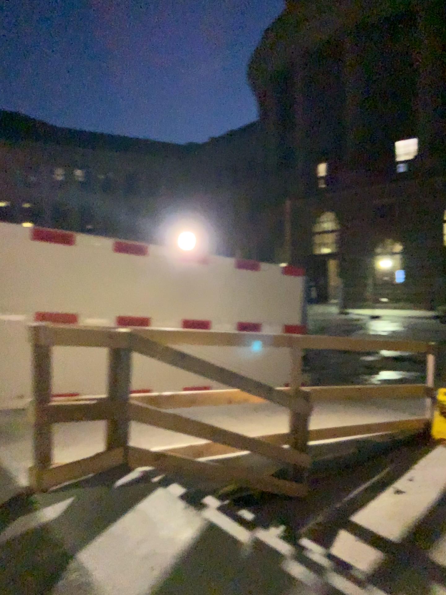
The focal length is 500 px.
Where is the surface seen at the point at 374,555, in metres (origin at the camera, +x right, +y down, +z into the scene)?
(1.14, 1.98, 3.74)

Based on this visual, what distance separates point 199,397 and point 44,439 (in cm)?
140

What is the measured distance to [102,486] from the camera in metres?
3.25

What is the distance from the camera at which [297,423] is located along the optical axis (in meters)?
4.79

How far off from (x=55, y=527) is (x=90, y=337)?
1.24 meters

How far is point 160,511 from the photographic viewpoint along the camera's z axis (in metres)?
2.86

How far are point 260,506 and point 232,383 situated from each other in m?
1.09

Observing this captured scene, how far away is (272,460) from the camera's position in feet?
15.4

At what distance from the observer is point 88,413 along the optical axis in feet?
11.5

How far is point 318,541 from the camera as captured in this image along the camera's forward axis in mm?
3896

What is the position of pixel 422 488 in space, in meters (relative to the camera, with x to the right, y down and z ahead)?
(1.93, 1.89, 4.80)

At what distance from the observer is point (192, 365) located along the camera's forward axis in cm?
398

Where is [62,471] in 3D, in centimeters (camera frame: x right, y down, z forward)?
(-111, 126, 347)

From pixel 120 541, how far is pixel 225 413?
201cm

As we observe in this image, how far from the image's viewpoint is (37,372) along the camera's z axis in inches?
127

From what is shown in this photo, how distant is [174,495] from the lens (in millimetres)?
3131
